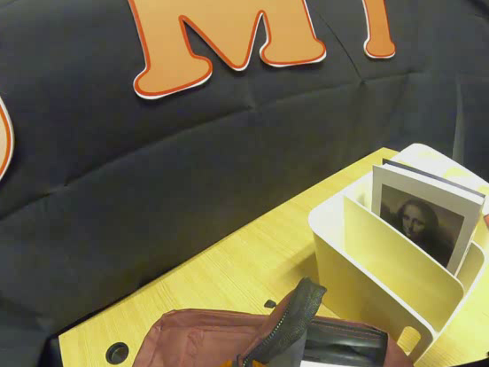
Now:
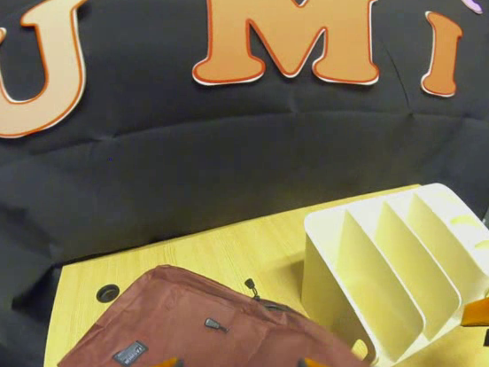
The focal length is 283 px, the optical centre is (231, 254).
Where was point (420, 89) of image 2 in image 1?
[364, 55]
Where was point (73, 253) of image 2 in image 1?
[64, 321]
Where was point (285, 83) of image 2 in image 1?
[237, 78]
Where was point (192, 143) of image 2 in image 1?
[153, 168]
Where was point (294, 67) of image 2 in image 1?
[242, 59]
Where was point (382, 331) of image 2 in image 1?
[417, 306]
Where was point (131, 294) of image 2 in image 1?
[147, 352]
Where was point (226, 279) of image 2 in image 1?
[236, 303]
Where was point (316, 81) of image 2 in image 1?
[268, 69]
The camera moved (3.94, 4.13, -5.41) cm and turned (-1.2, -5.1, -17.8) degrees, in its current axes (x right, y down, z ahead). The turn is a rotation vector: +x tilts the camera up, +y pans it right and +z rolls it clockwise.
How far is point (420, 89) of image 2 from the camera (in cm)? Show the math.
Match in image 1: (364, 55)
Lens distortion: too large to triangulate
Depth by eye ≈ 44.0 cm
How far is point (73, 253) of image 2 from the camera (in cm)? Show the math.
Match in image 1: (64, 321)
Lens distortion: too large to triangulate
Depth by eye ≈ 62.0 cm
